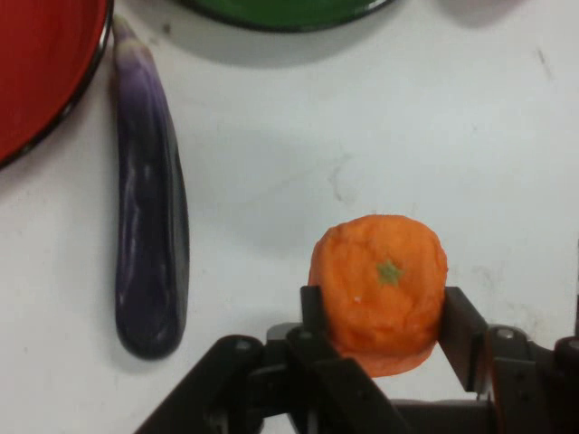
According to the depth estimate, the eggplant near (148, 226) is 30.3 cm from the camera.
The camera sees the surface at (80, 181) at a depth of 34.3 cm.
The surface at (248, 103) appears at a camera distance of 35.3 cm.
